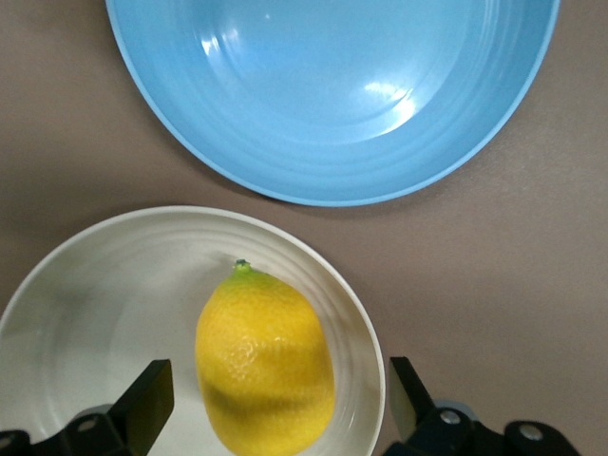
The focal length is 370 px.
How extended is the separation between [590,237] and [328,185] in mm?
154

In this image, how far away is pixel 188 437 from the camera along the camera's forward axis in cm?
20.5

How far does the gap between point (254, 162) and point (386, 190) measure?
0.063 meters

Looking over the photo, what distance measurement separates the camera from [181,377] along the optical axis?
20.3 centimetres

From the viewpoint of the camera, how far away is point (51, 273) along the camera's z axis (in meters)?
0.173

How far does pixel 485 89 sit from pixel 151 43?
155mm

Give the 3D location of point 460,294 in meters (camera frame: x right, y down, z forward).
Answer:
(0.087, 0.036, 0.207)

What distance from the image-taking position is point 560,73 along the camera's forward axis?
0.190 metres

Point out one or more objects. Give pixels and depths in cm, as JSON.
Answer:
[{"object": "lemon", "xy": [264, 364], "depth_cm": 14.6}]

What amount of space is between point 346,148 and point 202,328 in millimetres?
107

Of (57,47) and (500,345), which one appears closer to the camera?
(57,47)

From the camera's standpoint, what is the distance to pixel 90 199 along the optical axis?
19.1 centimetres

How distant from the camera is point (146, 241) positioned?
0.596 feet

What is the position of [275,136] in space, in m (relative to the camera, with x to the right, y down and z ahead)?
(-0.015, -0.046, 0.180)

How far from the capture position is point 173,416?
0.204 meters

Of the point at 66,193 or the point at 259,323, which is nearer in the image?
the point at 259,323

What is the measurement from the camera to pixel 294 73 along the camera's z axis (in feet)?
0.585

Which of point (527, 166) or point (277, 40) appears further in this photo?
point (527, 166)
